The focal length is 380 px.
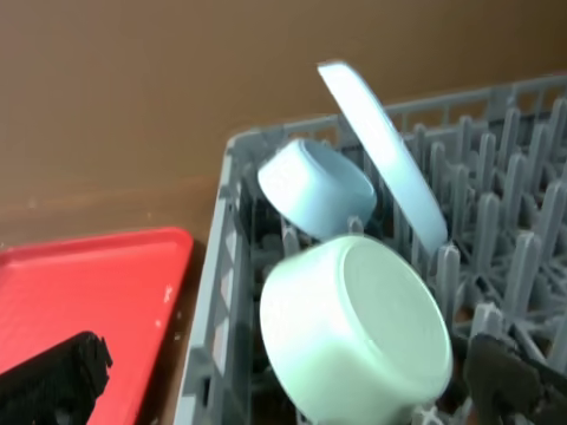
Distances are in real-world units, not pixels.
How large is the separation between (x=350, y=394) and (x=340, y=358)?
1.8cm

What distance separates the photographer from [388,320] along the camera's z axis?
198mm

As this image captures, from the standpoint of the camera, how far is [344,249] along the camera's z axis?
212 millimetres

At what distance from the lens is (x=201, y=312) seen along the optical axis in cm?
23.1

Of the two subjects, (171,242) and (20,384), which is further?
(171,242)

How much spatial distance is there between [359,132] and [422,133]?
8.47 inches

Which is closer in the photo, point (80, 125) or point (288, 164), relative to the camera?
point (288, 164)

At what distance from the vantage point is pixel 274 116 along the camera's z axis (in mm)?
571

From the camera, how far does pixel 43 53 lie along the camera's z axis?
530mm

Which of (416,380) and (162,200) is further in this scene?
(162,200)

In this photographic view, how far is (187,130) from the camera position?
0.586m

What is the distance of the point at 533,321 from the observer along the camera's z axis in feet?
0.938

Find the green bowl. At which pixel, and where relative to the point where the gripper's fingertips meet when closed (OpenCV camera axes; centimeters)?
[353,324], offset (3.3, 1.8, 8.6)

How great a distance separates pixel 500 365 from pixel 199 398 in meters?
0.160

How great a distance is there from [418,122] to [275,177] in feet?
0.771

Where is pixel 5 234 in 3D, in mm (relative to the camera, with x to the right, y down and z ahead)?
(-421, 33, 577)

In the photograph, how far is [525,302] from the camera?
274 mm

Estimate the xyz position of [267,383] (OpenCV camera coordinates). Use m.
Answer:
(-0.012, 0.125, 0.280)
